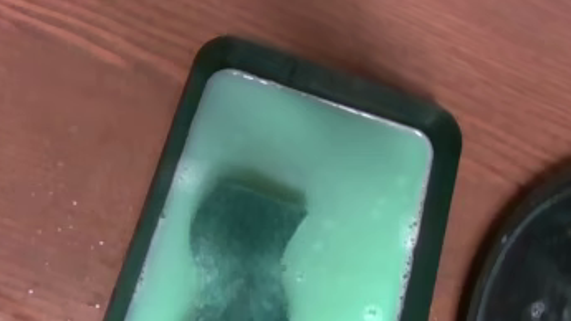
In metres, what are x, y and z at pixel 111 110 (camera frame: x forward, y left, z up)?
(0.375, 0.115, 0.033)

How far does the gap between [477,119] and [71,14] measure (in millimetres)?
306

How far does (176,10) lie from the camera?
403 millimetres

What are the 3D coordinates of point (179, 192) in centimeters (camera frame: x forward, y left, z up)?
(35.8, 6.8, -2.2)

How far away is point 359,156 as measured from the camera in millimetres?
382

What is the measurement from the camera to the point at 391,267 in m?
0.36

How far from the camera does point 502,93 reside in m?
0.43

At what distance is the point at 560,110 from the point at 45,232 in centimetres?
39.6

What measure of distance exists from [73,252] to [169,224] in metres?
0.06

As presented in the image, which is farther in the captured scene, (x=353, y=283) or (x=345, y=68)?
(x=345, y=68)

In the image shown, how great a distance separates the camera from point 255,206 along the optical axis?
0.36 meters

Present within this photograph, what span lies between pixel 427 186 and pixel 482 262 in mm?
71

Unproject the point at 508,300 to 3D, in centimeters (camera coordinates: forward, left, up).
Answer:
(37.2, -16.3, -10.2)

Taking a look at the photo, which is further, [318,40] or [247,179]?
[318,40]

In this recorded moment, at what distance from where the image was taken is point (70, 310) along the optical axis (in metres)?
0.34

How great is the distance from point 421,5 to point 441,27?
2.4cm

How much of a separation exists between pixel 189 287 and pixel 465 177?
0.22 m

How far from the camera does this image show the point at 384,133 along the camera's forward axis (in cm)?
38.8

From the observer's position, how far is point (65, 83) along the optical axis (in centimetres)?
37.6

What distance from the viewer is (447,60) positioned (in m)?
0.43
